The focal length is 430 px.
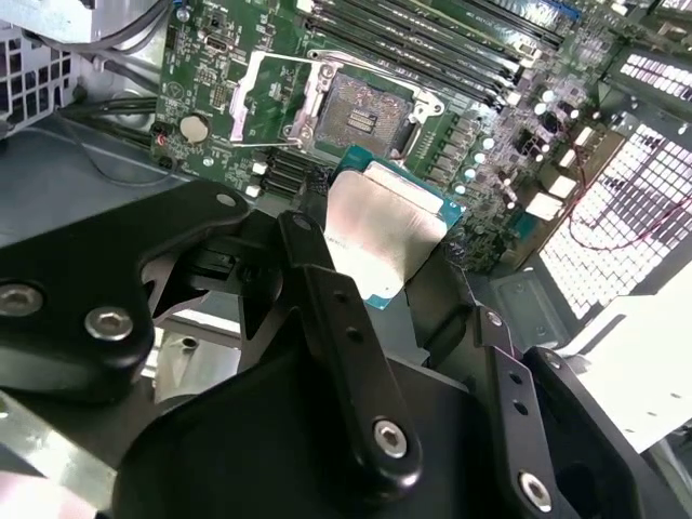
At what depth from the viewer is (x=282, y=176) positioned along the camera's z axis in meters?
0.337

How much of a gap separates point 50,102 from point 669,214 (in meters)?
0.394

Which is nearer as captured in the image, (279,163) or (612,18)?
(612,18)

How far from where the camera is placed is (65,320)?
61 mm

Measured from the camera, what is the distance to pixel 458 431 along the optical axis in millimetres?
78

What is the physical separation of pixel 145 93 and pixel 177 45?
0.054 meters

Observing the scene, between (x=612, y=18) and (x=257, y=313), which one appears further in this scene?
(x=612, y=18)

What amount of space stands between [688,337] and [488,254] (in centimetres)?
21.9

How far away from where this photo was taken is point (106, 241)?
0.078 metres

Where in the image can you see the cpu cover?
(268, 100)

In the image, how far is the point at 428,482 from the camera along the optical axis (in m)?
0.065

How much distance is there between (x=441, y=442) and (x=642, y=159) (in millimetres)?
271

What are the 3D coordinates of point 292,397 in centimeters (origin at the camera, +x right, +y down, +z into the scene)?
(-0.8, 2.3, 7.0)

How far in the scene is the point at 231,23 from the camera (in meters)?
0.279

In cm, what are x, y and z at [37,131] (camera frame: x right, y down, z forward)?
(-22.6, -9.3, 31.3)

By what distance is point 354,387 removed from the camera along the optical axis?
67 millimetres

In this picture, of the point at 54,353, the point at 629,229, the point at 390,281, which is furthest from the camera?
the point at 629,229

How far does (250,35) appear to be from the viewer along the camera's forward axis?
0.926 feet
